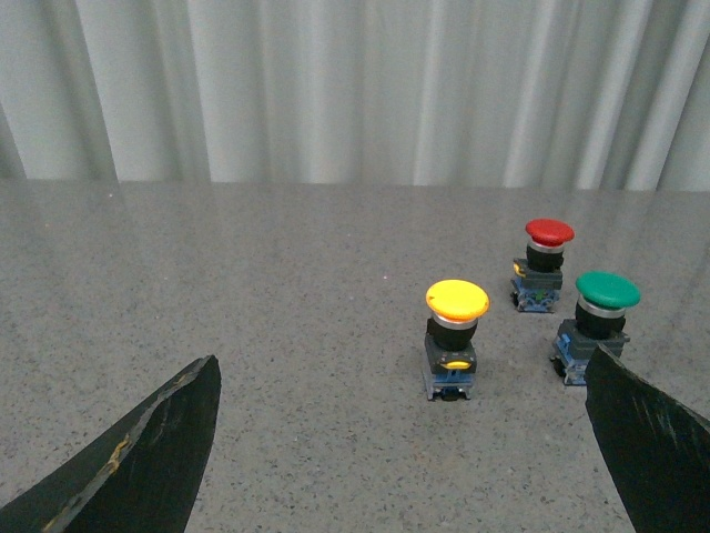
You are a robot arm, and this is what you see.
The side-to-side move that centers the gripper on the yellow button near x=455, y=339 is 5.4 centimetres to the right.
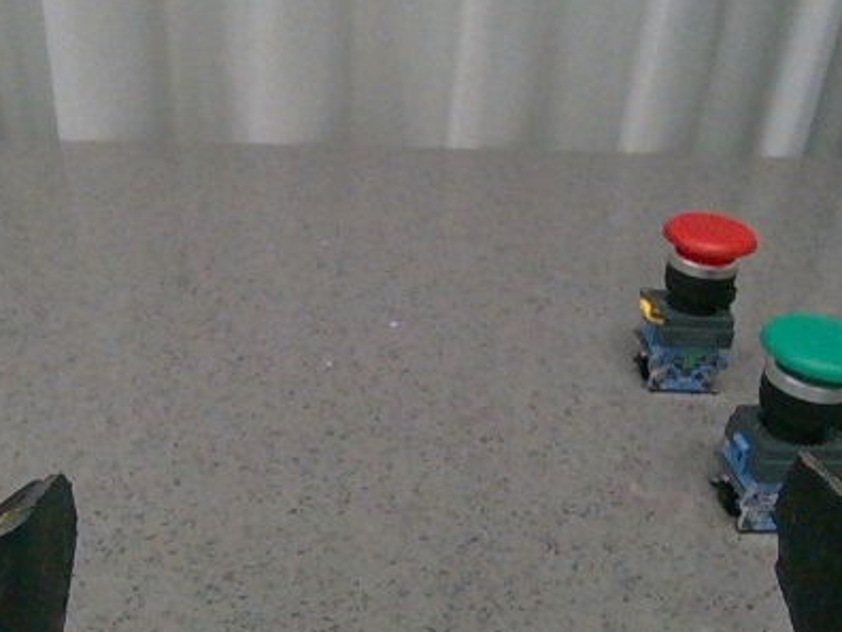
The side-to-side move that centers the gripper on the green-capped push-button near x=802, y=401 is 14.9 centimetres to the right.
